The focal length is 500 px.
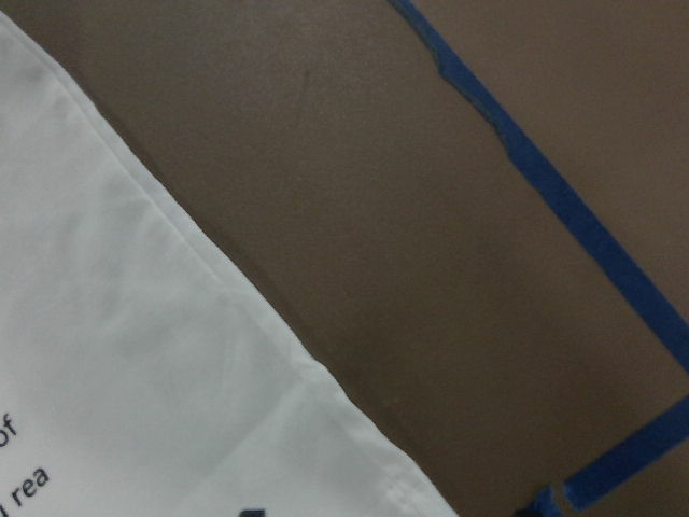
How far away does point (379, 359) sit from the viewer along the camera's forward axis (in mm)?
175

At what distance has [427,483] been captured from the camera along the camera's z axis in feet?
0.545

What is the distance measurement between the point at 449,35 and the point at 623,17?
0.200 feet

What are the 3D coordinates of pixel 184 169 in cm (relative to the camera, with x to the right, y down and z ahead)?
(-6.4, -3.5, 19.8)

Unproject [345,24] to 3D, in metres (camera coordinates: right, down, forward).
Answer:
(0.000, -0.091, 0.195)

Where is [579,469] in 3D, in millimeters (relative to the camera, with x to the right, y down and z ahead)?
(75, 68, 160)

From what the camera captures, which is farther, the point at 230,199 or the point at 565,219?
the point at 230,199

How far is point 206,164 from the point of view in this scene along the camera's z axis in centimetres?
19.7

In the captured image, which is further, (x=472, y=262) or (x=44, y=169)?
(x=44, y=169)

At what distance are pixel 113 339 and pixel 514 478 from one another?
15.3 cm

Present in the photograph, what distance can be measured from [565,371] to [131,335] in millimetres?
158

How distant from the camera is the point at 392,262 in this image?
179 millimetres

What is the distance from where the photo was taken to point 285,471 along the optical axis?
0.174m

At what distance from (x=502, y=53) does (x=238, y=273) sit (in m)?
0.127

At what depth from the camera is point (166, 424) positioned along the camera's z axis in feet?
0.602

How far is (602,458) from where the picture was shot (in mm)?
159

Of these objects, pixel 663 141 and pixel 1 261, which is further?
pixel 1 261

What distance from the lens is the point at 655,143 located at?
0.555 ft

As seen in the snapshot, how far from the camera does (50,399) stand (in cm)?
19.4

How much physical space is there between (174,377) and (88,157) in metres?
0.097
